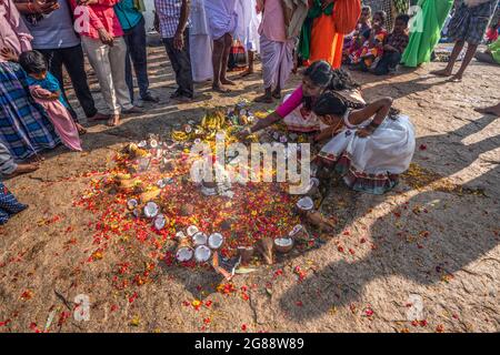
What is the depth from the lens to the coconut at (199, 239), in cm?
245.9
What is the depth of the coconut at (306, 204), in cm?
274.8
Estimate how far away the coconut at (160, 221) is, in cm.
260.3
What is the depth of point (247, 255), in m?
2.320
